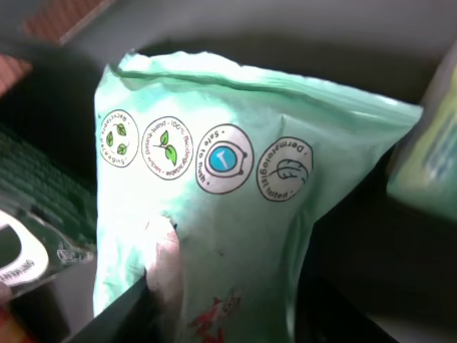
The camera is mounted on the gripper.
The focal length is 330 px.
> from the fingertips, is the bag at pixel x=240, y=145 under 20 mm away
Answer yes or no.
no
